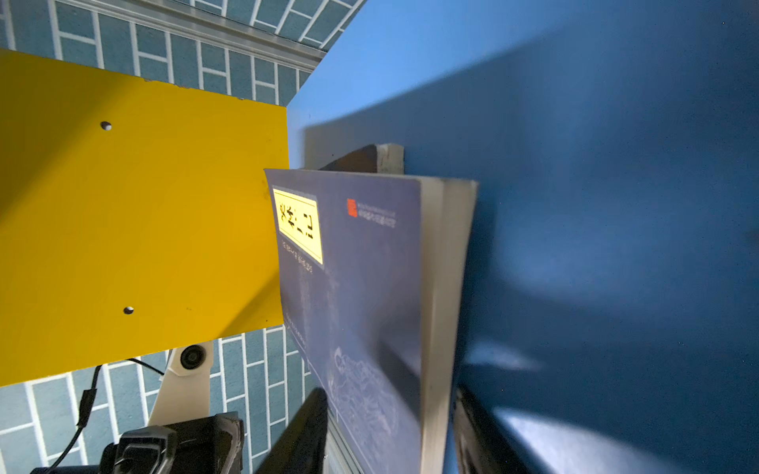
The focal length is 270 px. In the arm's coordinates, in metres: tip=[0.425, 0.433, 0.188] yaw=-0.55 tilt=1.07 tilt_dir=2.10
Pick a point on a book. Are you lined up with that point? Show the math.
Book: pixel (372, 234)
Where the gripper would land, going straight down: (386, 399)
Offset right in the image ≈ 0.002 m
Offset up in the image ≈ 0.055 m
Image right, in the arm's axes = (cos(yaw), sin(yaw)) = (cos(-0.55), sin(-0.55)) = (0.853, -0.523)
Image up, in the arm's axes = (-sin(yaw), cos(yaw)) = (0.523, 0.853)
Move = offset right × image right + offset up × image up = 0.002 × (0.853, -0.523) + 0.055 × (0.523, 0.853) = (0.030, 0.046) m
Goal = tip + move = (0.425, 0.433) + (0.030, 0.046) = (0.455, 0.479) m
Distance to move = √(0.030² + 0.046²) = 0.055 m
Lined up (within 0.02 m)? 0.055 ≥ 0.02, so no
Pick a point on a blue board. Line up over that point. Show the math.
Blue board: pixel (591, 106)
Where the gripper would land, going straight down: (386, 399)
Offset right in the image ≈ 0.052 m
Offset up in the image ≈ 0.082 m
Image right, in the arm's axes = (cos(yaw), sin(yaw)) = (cos(-0.55), sin(-0.55)) = (0.853, -0.523)
Image up, in the arm's axes = (-sin(yaw), cos(yaw)) = (0.523, 0.853)
Move = offset right × image right + offset up × image up = 0.052 × (0.853, -0.523) + 0.082 × (0.523, 0.853) = (0.087, 0.043) m
Goal = tip + move = (0.425, 0.433) + (0.087, 0.043) = (0.512, 0.476) m
Distance to move = √(0.087² + 0.043²) = 0.097 m
Lined up to begin with (within 0.02 m)? 0.097 ≥ 0.02, so no
